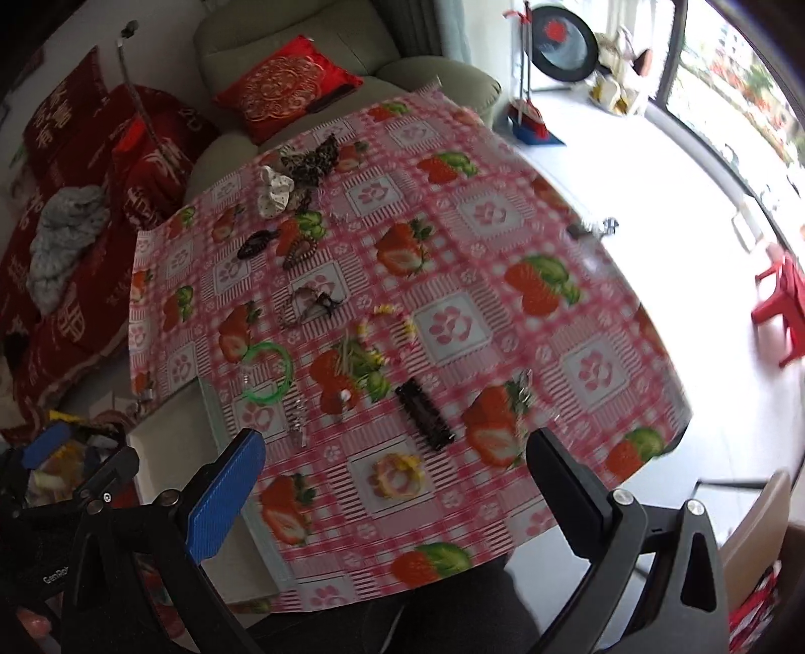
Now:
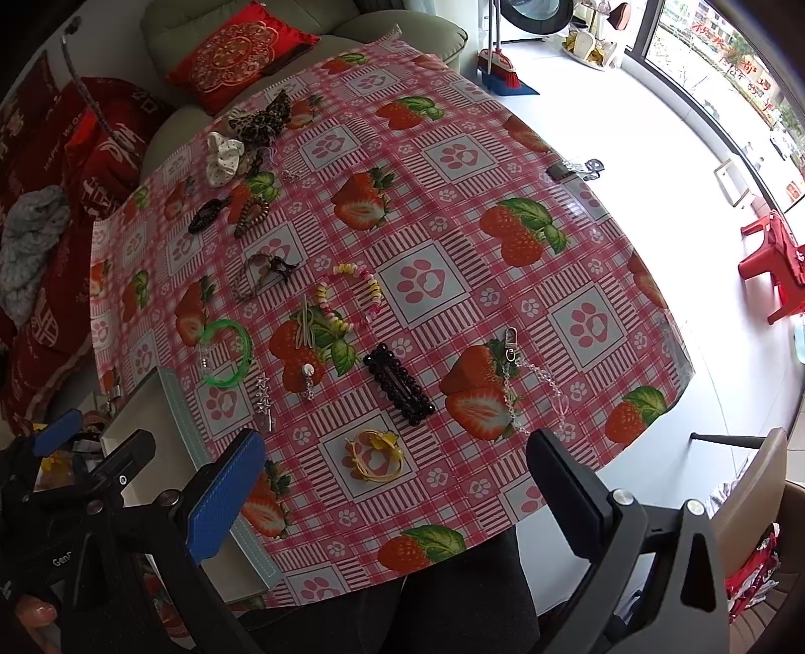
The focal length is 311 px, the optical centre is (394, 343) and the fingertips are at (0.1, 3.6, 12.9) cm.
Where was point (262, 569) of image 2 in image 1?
[277, 574]
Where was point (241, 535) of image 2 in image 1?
[261, 540]
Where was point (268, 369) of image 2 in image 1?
[307, 391]
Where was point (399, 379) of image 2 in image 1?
[425, 410]
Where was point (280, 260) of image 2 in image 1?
[326, 296]
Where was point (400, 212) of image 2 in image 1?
[435, 262]
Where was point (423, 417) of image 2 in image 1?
[443, 445]
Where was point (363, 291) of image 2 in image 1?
[399, 331]
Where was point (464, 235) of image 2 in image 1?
[490, 286]
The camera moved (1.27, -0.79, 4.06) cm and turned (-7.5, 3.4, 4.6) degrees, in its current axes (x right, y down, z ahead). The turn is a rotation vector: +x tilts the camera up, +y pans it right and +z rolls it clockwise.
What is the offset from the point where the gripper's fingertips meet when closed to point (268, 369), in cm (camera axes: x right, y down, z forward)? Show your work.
Same point in image 1: (307, 391)
Lens distortion: too large to triangulate
Depth by eye ≈ 30.5 cm
Right of the camera ≈ -13.1 cm
Down from the camera ≈ 2.7 cm
Offset = (right, down, depth) - fingertips = (-13.1, 2.7, 30.5) - (0.1, 3.6, 12.9) = (-13.2, -0.9, 17.6) cm
Between the fingers? no
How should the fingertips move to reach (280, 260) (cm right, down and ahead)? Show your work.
Same point in image 1: (326, 296)
Lens distortion: too large to triangulate
Depth by eye ≈ 30.7 cm
Right of the camera ≈ -12.1 cm
Down from the camera ≈ -8.8 cm
Offset = (right, down, depth) - fingertips = (-12.1, -8.8, 30.7) - (0.1, 3.6, 12.9) = (-12.2, -12.4, 17.8) cm
Between the fingers? no
